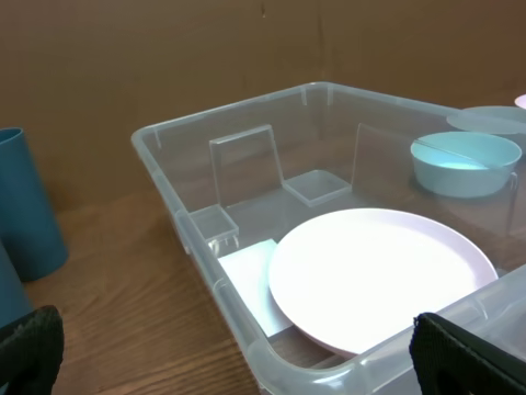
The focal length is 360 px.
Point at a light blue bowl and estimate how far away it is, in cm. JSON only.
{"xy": [466, 160], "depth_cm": 32.4}
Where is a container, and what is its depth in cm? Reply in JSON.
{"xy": [290, 155], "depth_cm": 50.7}
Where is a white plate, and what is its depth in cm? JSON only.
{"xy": [374, 267], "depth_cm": 32.6}
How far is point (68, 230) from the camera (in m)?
0.52
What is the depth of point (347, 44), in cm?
61.8
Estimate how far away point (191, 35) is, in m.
0.53
